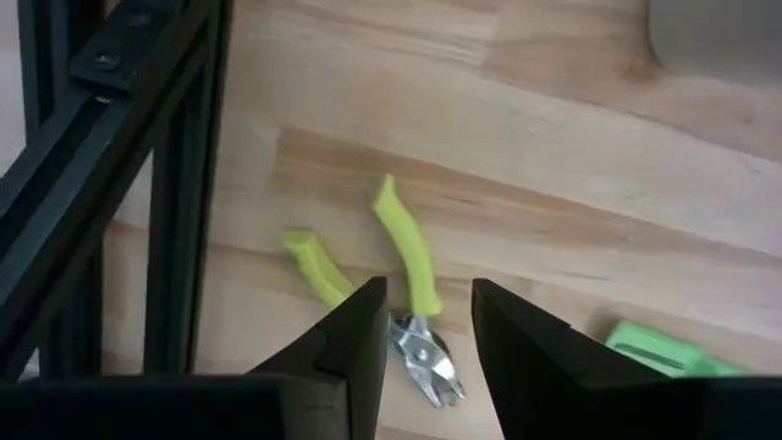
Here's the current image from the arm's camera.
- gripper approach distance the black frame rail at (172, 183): 0.08 metres
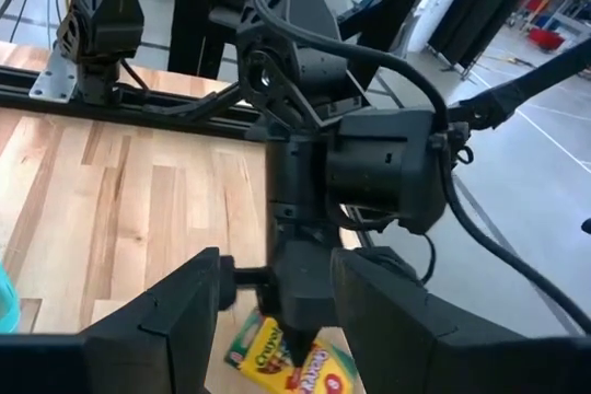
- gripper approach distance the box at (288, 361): 0.16 metres
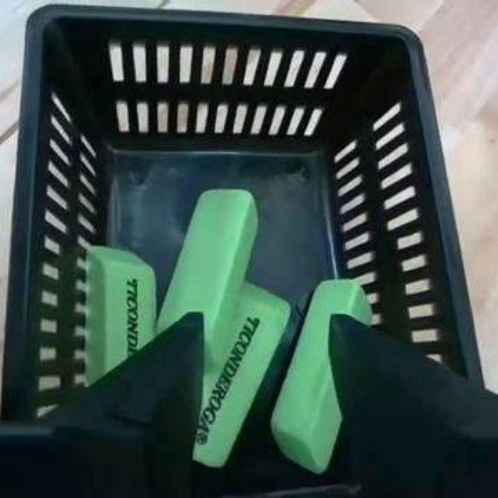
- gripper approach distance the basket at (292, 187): 0.07 metres
